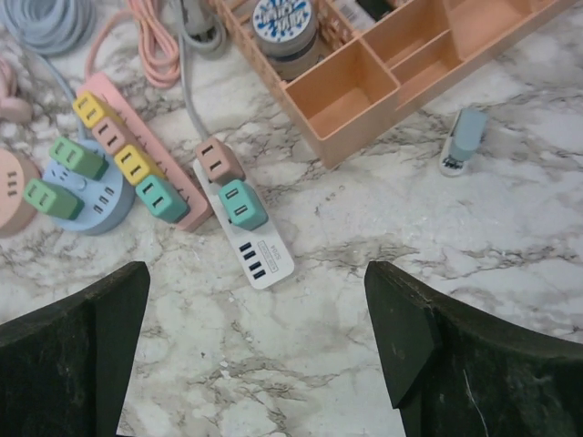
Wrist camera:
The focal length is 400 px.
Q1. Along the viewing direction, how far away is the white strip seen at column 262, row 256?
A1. 39.3 cm

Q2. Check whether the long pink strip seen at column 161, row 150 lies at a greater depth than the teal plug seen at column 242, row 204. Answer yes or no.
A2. yes

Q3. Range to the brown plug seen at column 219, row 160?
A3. 36.8 cm

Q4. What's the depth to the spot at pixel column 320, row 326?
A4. 40.3 cm

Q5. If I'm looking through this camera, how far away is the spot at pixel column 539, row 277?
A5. 37.9 cm

